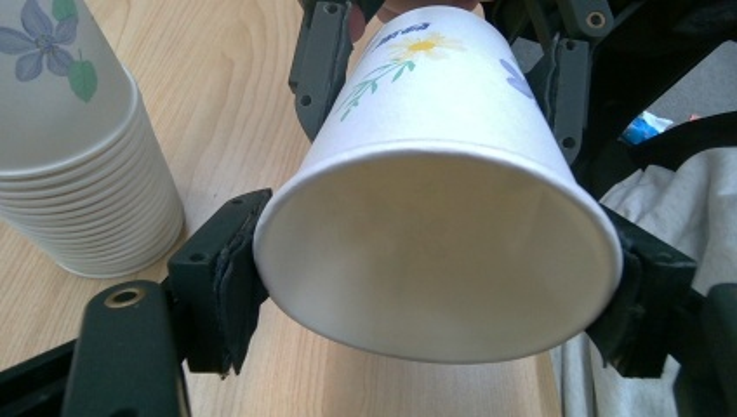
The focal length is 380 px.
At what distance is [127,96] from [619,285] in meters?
0.175

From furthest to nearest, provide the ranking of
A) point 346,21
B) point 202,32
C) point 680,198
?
point 202,32
point 680,198
point 346,21

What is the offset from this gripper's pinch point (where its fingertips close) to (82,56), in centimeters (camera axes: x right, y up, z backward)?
(-10.6, 5.7, -1.2)

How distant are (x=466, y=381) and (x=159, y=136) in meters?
0.256

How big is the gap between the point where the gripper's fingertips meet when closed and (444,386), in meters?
0.136

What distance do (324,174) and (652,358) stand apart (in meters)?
0.067

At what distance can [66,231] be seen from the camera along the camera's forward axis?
0.538 ft

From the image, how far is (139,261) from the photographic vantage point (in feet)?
0.677

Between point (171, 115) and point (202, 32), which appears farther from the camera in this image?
point (202, 32)

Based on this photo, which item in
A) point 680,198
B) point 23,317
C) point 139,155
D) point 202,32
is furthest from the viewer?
point 202,32

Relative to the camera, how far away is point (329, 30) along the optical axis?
106 millimetres

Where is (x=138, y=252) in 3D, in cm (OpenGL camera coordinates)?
(-12.2, -2.4, -20.0)

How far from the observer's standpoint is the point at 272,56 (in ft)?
1.084

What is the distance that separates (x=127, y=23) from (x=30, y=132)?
25.7cm

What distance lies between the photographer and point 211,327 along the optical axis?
0.069 meters

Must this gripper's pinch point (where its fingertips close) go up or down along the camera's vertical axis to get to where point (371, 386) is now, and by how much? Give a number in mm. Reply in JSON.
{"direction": "down", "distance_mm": 89}

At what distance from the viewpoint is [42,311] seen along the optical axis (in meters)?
0.191

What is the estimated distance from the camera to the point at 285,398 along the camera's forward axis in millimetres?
190

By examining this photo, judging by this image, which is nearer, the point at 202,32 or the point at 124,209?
the point at 124,209

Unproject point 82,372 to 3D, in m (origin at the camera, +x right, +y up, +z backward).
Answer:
(-0.038, -0.022, -0.050)

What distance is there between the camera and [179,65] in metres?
0.305

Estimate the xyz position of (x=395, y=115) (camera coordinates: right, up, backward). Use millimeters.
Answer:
(5, 15, -61)

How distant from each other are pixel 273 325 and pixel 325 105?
14.7cm

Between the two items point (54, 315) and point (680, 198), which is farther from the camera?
point (680, 198)

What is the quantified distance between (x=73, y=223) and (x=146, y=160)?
39 mm

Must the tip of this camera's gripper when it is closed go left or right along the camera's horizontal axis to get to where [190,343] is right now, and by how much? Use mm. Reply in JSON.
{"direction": "left", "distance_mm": 43}

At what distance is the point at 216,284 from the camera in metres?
0.066
